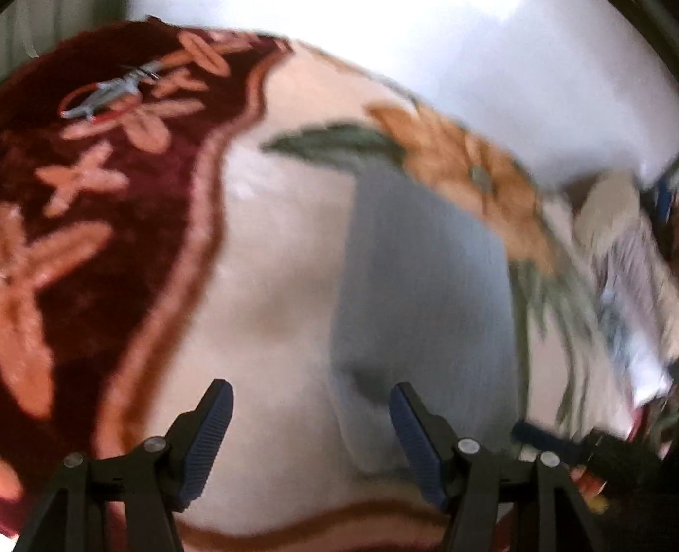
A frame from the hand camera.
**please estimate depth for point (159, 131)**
Depth: 24.6 centimetres.

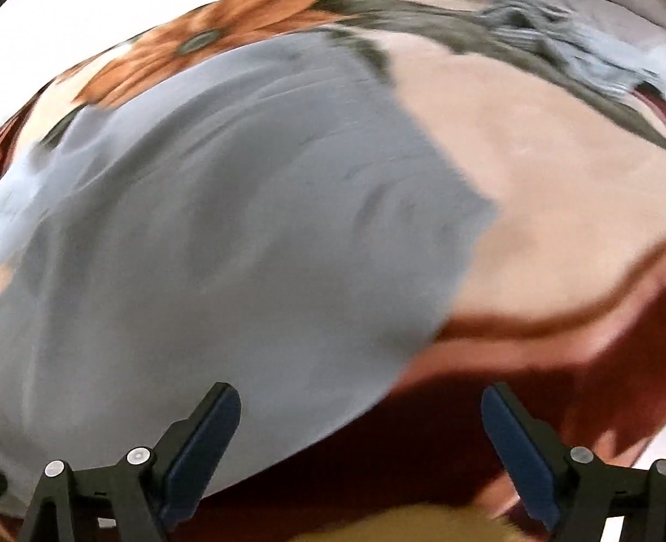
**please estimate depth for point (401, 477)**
Depth: 13.3 centimetres.

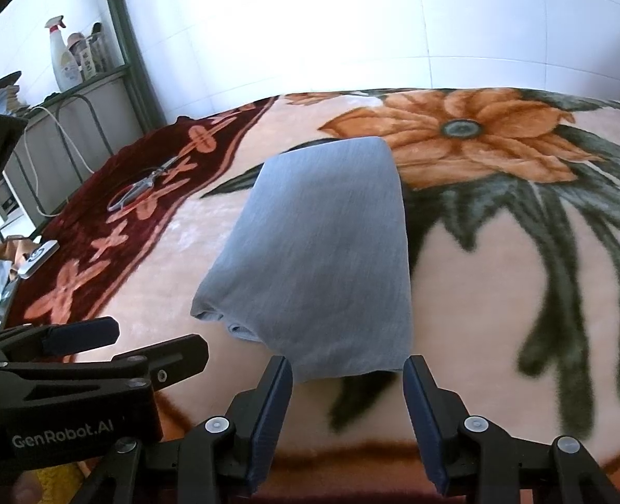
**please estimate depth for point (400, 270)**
Depth: 20.5 centimetres.

